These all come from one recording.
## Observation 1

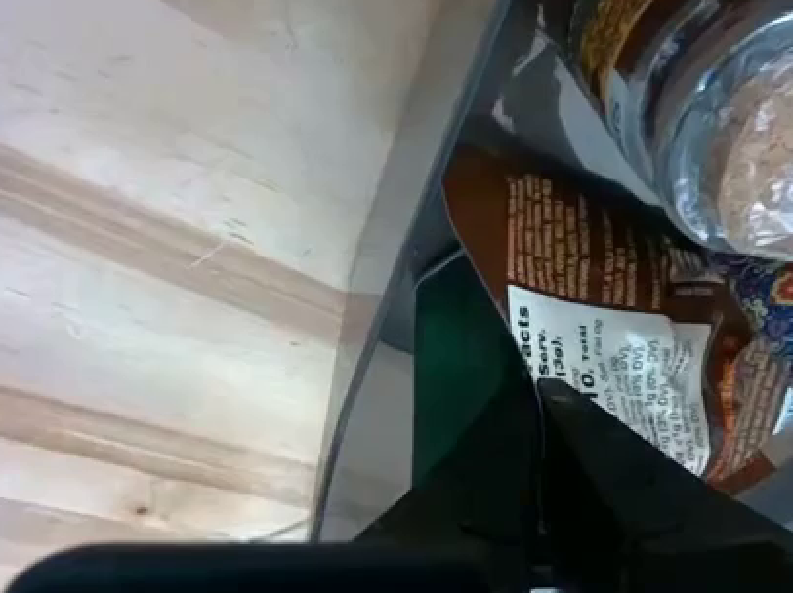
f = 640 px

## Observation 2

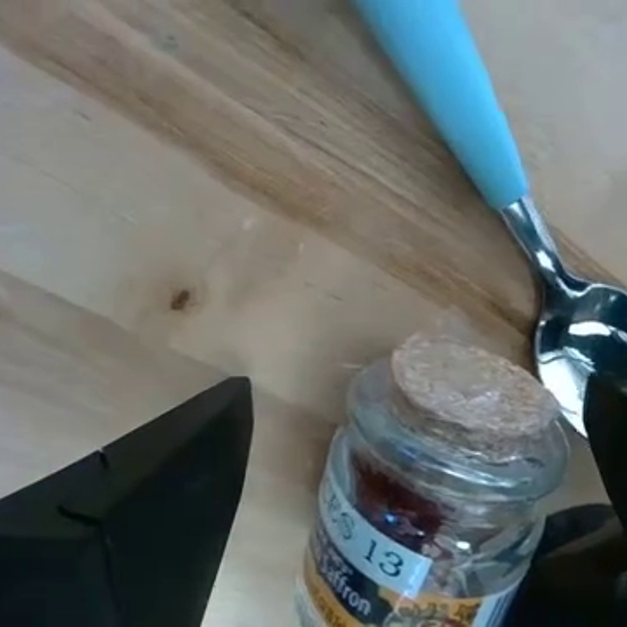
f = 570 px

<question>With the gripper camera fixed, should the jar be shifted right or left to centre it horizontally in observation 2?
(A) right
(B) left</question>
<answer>B</answer>
